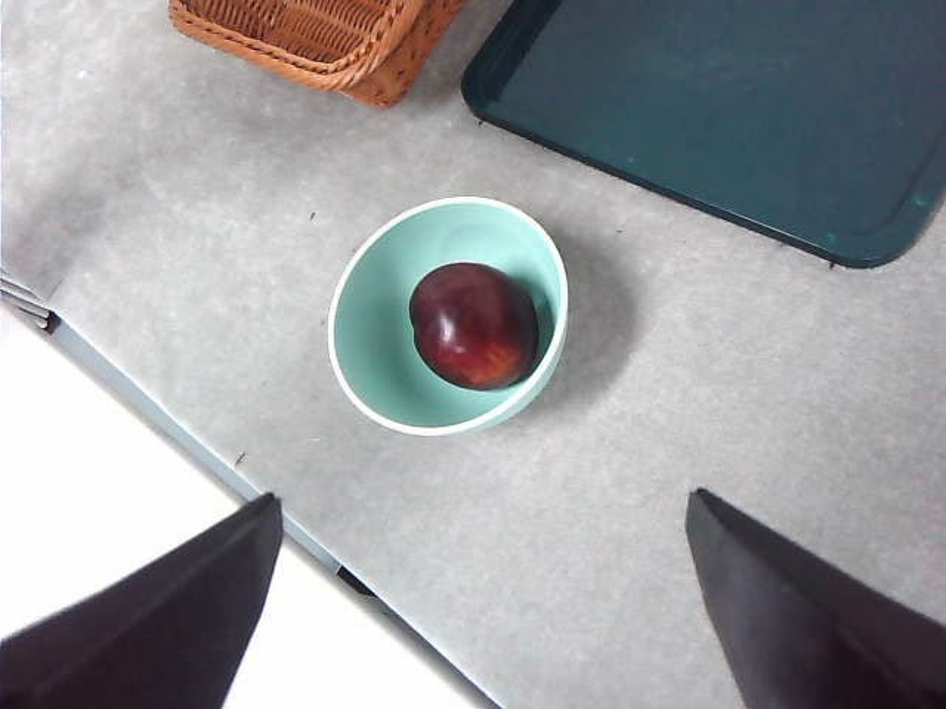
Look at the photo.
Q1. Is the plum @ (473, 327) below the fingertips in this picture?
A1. no

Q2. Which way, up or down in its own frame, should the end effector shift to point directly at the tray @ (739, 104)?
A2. up

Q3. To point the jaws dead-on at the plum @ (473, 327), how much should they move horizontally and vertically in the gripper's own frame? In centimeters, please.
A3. 0.6 left, 2.6 down

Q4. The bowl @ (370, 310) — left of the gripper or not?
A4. yes

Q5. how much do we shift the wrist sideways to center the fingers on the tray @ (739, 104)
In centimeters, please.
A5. 13.4 right

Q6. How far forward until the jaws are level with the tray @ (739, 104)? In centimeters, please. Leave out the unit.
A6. 27.2

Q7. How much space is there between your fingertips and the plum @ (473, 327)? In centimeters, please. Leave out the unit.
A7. 18.4

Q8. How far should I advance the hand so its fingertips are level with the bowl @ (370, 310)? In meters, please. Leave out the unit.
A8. 0.226

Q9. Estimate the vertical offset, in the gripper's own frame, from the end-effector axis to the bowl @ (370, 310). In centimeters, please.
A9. 3.3 down

